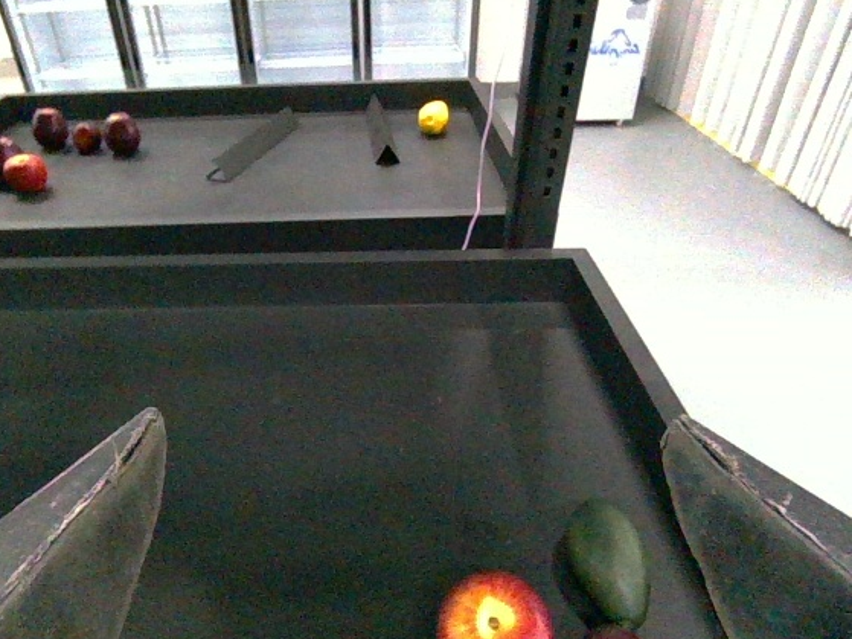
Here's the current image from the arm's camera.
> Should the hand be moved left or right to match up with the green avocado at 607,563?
right
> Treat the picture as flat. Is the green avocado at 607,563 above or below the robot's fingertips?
below
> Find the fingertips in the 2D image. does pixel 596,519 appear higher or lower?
lower
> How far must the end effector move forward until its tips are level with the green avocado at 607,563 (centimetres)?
21.9
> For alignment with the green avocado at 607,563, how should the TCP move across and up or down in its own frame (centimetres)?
17.5 to the right, 33.2 down
